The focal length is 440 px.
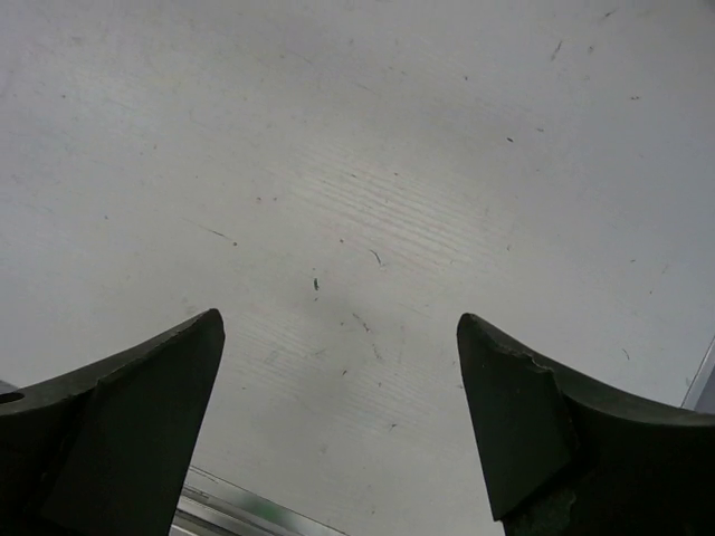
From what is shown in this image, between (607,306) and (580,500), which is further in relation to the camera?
(607,306)

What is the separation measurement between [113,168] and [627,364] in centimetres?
38.1

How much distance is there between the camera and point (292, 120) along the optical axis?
29.6cm

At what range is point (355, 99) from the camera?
29.6 cm

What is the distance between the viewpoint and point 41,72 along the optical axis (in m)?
0.293

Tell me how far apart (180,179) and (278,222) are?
0.073 m

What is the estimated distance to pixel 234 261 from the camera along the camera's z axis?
299mm

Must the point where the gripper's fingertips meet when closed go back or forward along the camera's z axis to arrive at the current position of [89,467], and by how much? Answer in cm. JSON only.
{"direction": "back", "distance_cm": 7.3}

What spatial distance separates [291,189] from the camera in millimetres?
298

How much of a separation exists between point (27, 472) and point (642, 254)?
13.60 inches

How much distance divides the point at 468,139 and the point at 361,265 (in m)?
0.113

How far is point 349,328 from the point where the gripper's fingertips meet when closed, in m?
0.154

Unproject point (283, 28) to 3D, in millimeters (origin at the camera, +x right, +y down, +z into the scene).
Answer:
(-51, -167, 294)

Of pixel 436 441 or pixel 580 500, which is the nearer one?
pixel 580 500

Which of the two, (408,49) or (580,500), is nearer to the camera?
(580,500)

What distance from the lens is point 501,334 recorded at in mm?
124

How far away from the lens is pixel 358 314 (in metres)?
0.301

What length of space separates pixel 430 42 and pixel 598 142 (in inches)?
5.26

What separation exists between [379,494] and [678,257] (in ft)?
0.876

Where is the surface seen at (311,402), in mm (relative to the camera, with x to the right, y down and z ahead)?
(-32, 89, 303)

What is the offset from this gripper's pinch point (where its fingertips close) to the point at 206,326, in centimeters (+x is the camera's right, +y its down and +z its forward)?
(-4.0, -0.1, -1.6)

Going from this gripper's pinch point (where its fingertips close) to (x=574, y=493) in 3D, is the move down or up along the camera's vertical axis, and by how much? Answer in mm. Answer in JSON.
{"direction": "down", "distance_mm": 20}

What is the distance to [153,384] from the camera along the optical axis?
9.9 centimetres

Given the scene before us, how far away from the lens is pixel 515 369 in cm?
9.9

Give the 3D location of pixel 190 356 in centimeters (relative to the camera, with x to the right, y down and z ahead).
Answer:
(-4.6, 2.3, 12.0)
